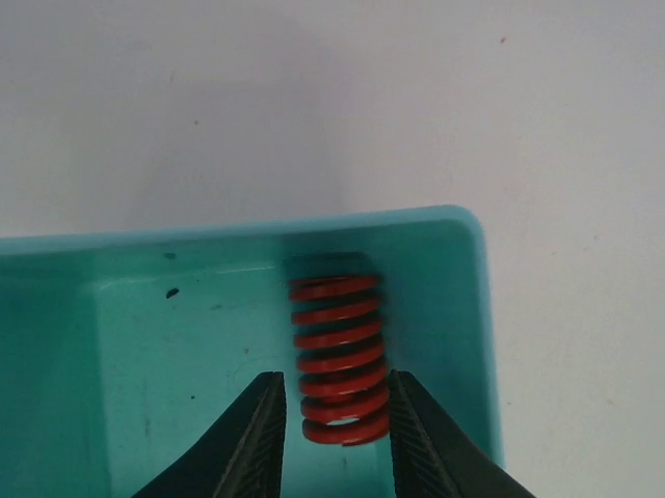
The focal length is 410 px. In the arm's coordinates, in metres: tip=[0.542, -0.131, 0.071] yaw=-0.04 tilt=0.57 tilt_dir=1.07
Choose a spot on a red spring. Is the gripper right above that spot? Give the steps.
Red spring: at (343, 362)
Spot straight below the gripper: (305, 369)
Gap right in the picture ≈ 0.011 m
Gap up in the picture ≈ 0.002 m
Picture right, in the arm's axes = (cos(yaw), sin(yaw)) = (cos(-0.04), sin(-0.04)) = (0.999, -0.040)
Picture up, in the arm's axes = (-sin(yaw), cos(yaw)) = (0.040, 0.999)
Move = gap right × picture right + gap up × picture up = 0.011 × (0.999, -0.040) + 0.002 × (0.040, 0.999) = (0.011, 0.002) m
Goal = tip + move = (0.542, -0.131) + (0.011, 0.002) = (0.553, -0.129) m
Distance to move = √(0.011² + 0.002²) = 0.011 m
Lined up (within 0.02 m)? 0.011 < 0.02, so yes
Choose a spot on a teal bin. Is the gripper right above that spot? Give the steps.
Teal bin: at (135, 334)
Spot straight below the gripper: (305, 369)
Gap right in the picture ≈ -0.052 m
Gap up in the picture ≈ 0.010 m
Picture right, in the arm's axes = (cos(yaw), sin(yaw)) = (cos(-0.04), sin(-0.04)) = (0.999, -0.040)
Picture up, in the arm's axes = (-sin(yaw), cos(yaw)) = (0.040, 0.999)
Move = gap right × picture right + gap up × picture up = -0.052 × (0.999, -0.040) + 0.010 × (0.040, 0.999) = (-0.052, 0.012) m
Goal = tip + move = (0.542, -0.131) + (-0.052, 0.012) = (0.490, -0.119) m
Distance to move = √((-0.052)² + 0.012²) = 0.053 m
Lined up (within 0.02 m)? 0.053 ≥ 0.02, so no
